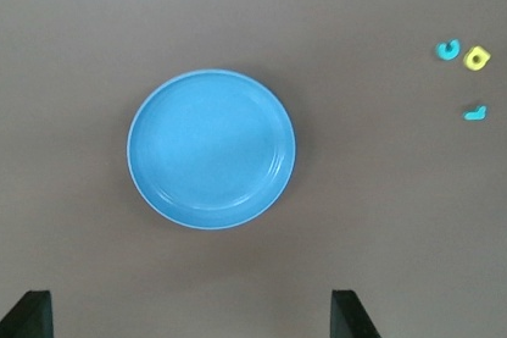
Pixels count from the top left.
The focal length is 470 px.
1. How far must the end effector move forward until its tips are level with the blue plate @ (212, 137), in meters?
0.41 meters
